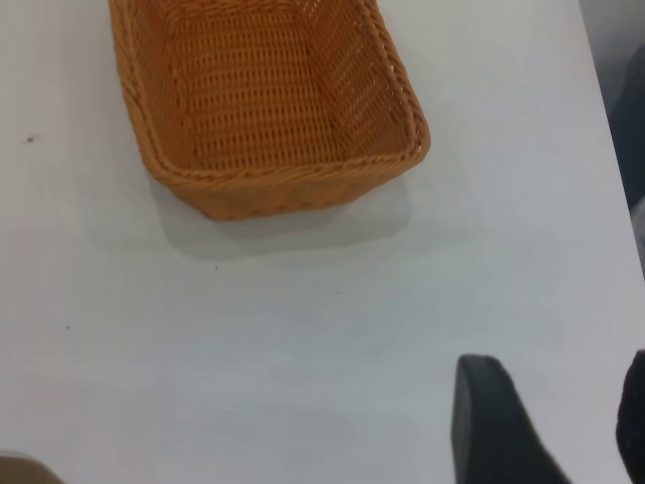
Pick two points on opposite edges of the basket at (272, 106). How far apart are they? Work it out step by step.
Real size ≈ 20.0 cm
Edge pixels: (128, 109), (420, 109)
Size in the image = 420 - 128 = 292 px
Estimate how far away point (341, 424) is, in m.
0.411
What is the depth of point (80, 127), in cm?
50.0
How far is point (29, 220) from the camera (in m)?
0.455
